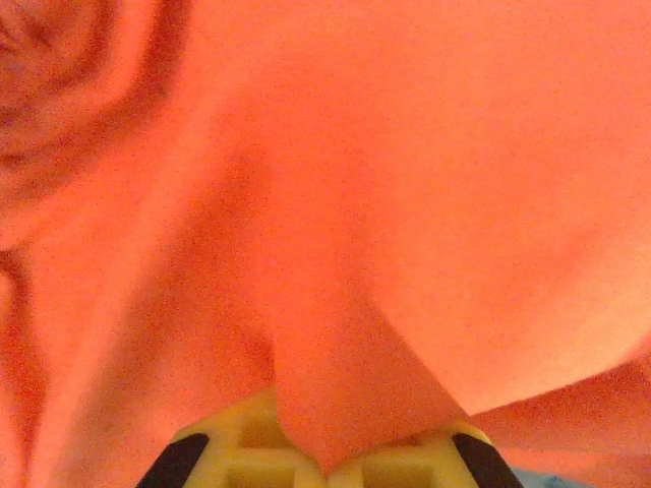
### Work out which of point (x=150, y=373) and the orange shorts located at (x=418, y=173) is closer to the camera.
Should be the orange shorts located at (x=418, y=173).

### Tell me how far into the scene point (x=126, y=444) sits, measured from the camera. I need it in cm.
11.1 cm or so.

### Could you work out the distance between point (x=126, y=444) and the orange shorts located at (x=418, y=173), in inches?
They're about 4.2 in apart.

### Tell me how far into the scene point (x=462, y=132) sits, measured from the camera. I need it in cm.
Approximately 8.5 cm.

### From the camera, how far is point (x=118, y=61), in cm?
The depth is 8.5 cm.

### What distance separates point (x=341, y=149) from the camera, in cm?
Approximately 8.7 cm.

